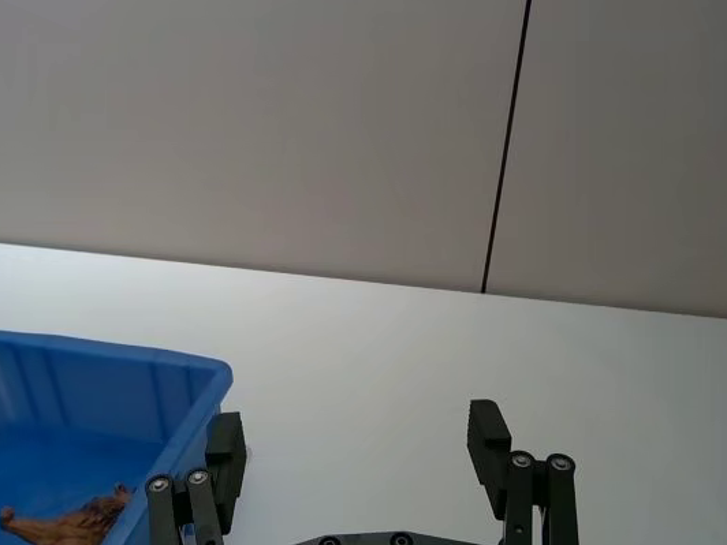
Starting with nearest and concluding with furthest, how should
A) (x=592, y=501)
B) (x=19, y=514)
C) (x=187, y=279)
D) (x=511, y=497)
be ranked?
(x=511, y=497)
(x=19, y=514)
(x=592, y=501)
(x=187, y=279)

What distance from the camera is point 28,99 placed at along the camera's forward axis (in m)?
0.55

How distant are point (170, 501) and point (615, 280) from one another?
1.679ft

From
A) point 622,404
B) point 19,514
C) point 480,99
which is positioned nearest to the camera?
point 19,514

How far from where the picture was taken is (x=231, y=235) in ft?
1.93

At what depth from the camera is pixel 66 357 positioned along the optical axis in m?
0.33

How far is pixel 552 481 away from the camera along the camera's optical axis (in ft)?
0.48

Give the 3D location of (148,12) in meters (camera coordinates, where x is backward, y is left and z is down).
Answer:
(-0.493, 0.200, -0.241)

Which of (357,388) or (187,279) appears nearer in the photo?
(357,388)

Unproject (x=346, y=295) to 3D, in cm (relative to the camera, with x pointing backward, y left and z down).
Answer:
(-54.5, 1.8, 2.4)

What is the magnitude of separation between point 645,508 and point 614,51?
13.84 inches

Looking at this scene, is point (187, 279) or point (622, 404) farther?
point (187, 279)

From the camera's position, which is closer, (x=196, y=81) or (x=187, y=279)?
(x=196, y=81)

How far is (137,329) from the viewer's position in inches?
18.93

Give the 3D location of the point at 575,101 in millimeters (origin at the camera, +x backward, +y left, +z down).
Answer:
(-476, -184, -148)

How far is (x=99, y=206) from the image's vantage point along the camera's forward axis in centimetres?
59.5

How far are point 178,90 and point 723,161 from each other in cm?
50.2

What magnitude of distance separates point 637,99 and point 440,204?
0.19 metres

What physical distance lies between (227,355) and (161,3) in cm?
32.7

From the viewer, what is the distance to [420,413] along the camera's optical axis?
40.0 centimetres

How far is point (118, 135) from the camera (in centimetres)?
55.2

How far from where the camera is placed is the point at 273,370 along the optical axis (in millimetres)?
437

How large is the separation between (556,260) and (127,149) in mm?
457
